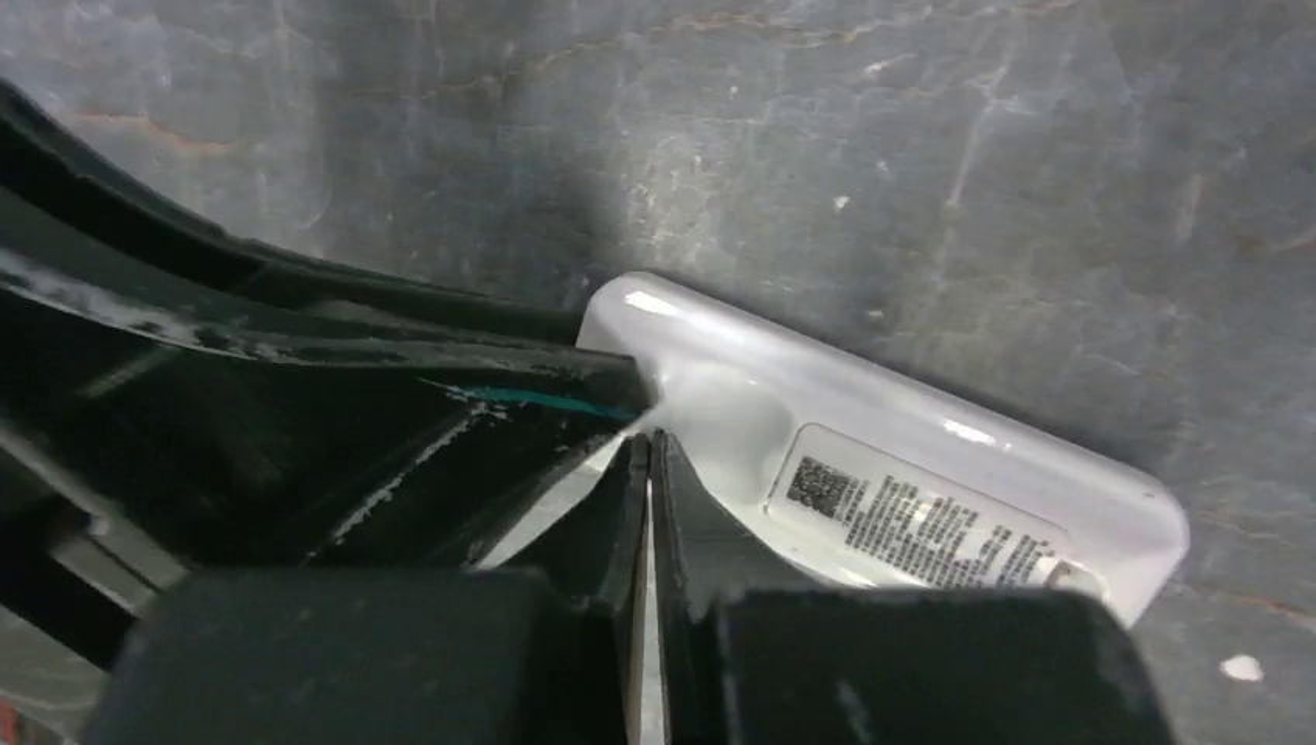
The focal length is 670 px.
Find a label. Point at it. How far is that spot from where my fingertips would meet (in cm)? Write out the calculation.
Where the fingertips would meet: pixel (648, 451), depth ≈ 14.9 cm
Label: pixel (897, 516), depth ≈ 14.5 cm
Ahead = object depth - fingertip depth = 14.5 - 14.9 = -0.4 cm
Right of the fingertips ≈ 5.4 cm
Down from the fingertips ≈ 1.4 cm
Distance = √(ahead² + right² + down²) = √((-0.4)² + 5.4² + 1.4²) = 5.6 cm
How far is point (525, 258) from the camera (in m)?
0.17
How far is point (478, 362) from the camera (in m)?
0.12
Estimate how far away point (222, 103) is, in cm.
17.9
